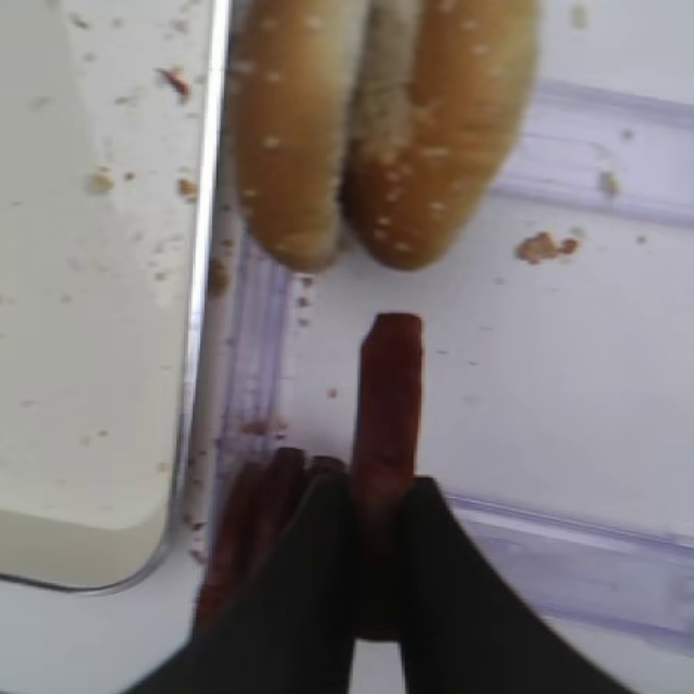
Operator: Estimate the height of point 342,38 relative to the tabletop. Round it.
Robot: 0.09 meters
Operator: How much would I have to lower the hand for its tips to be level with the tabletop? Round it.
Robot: 0.11 meters
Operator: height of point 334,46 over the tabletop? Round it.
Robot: 0.09 meters
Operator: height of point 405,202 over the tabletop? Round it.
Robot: 0.07 meters
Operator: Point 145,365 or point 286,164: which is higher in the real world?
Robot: Point 286,164
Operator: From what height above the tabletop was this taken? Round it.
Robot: 0.22 meters
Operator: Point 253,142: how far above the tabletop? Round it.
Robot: 0.09 meters
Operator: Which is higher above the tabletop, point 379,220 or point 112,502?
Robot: Point 379,220
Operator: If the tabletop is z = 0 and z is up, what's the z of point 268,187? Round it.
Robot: 0.08 meters
